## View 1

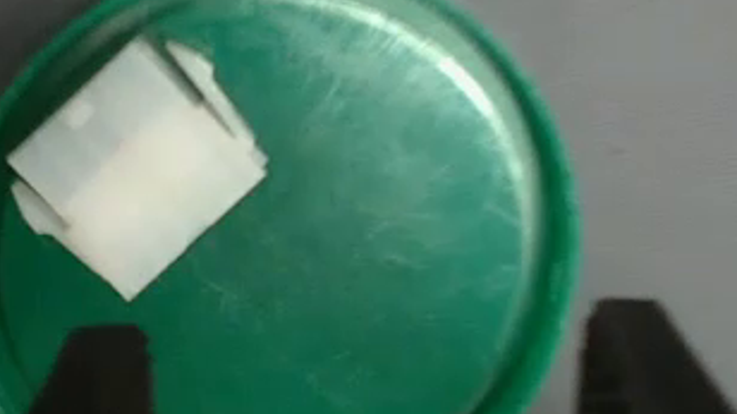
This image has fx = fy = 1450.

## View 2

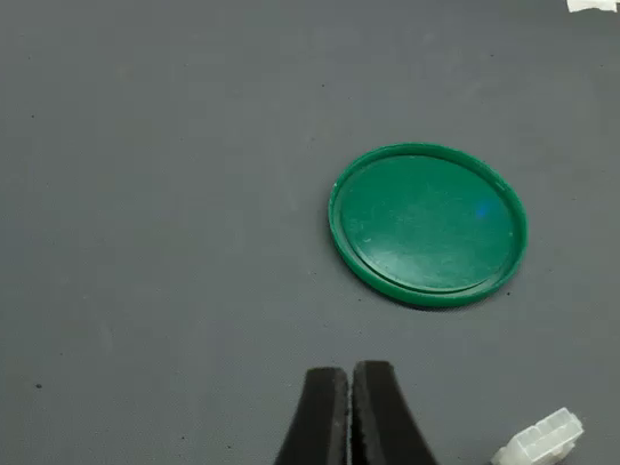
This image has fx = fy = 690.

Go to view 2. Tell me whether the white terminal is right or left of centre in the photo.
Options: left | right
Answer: right
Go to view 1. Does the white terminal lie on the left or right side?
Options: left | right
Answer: left
